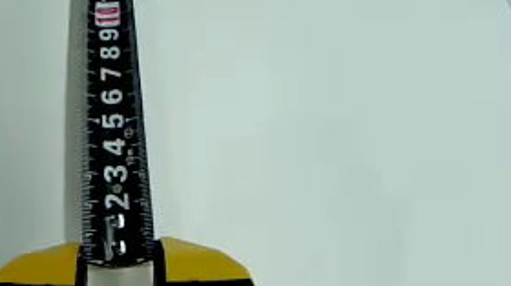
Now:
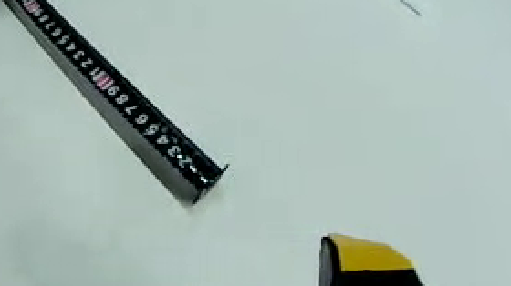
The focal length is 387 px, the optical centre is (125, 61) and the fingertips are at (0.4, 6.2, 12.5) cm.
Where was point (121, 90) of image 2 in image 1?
[119, 26]
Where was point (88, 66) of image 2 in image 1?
out of view
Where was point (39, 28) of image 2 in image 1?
out of view
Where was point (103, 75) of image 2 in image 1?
[112, 5]
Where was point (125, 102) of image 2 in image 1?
[108, 40]
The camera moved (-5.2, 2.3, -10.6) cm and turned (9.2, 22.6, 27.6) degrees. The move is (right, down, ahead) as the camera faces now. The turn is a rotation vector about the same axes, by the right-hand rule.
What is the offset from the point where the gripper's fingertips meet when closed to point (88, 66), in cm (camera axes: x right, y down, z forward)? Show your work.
Match in image 1: out of view, so can't triangulate
Depth by eye ≈ 27.2 cm
Right of the camera = (x - centre x) · depth / focal length = (88 - 125) · 27.2 / 387 = -2.6 cm
Down from the camera = (y - centre y) · depth / focal length = (66 - 61) · 27.2 / 387 = 0.4 cm
From the fingertips = (right, down, depth) - fingertips = (-2.6, 0.4, 27.2) - (0.4, 6.2, 12.5) = (-3.0, -5.8, 14.7) cm
Between the fingers? no
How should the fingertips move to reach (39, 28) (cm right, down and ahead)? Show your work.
Match in image 1: out of view, so can't triangulate
Depth by eye ≈ 29.7 cm
Right of the camera = (x - centre x) · depth / focal length = (39 - 125) · 29.7 / 387 = -6.6 cm
Down from the camera = (y - centre y) · depth / focal length = (28 - 61) · 29.7 / 387 = -2.5 cm
From the fingertips = (right, down, depth) - fingertips = (-6.6, -2.5, 29.7) - (0.4, 6.2, 12.5) = (-7.0, -8.7, 17.2) cm
Between the fingers? no
